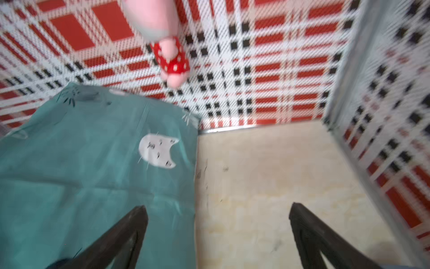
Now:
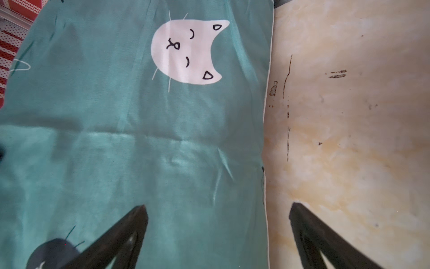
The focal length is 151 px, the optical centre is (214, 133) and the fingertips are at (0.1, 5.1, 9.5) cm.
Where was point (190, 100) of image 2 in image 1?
[159, 175]
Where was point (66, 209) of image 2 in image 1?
[75, 237]
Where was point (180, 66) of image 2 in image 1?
[154, 157]
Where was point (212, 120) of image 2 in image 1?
[171, 186]
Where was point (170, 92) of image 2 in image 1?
[148, 169]
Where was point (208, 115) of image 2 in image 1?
[169, 183]
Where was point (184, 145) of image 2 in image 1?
[156, 198]
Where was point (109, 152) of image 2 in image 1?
[109, 201]
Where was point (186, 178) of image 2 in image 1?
[157, 216]
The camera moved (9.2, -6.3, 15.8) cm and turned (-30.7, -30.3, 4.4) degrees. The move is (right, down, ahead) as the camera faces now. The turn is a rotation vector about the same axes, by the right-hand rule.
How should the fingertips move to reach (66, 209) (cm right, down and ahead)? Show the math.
In image 1: (75, 237)
Lens distortion: small
Corrected for the turn = (75, 237) rotated by (30.7, 30.3, -4.4) degrees = (195, 136)
Disparity in x = 195 - 66 = 129 px
Pixels from centre = 195 - 214 = -19 px
Depth = (focal length * move right - pixels from centre * move ahead) / disparity = (151 * 9.2 - (-19) * 15.8) / 129 = (1389.2 - (-300.2)) / 129 = 1689.4 / 129 = 13.1 cm
Right of the camera ~ -12.9 cm
Down from the camera ~ 6.2 cm
From the fingertips = (right, down, depth) - fingertips = (-12.9, 6.2, 13.1) - (0.1, 5.1, 9.5) = (-13.0, 1.1, 3.6) cm
Would closing now pinch that exact spot? no
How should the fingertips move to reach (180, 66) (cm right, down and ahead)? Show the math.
In image 1: (154, 157)
Lens distortion: small
Corrected for the turn = (154, 157) rotated by (30.7, 30.3, -4.4) degrees = (237, 74)
Disparity in x = 237 - 180 = 57 px
Pixels from centre = 237 - 214 = 23 px
Depth = (focal length * move right - pixels from centre * move ahead) / disparity = (151 * 9.2 - 23 * 15.8) / 57 = (1389.2 - 363.4) / 57 = 1025.8 / 57 = 18.0 cm
Right of the camera ~ -4.0 cm
Down from the camera ~ -7.4 cm
From the fingertips = (right, down, depth) - fingertips = (-4.0, -7.4, 18.0) - (0.1, 5.1, 9.5) = (-4.1, -12.5, 8.5) cm
Would closing now pinch that exact spot? no
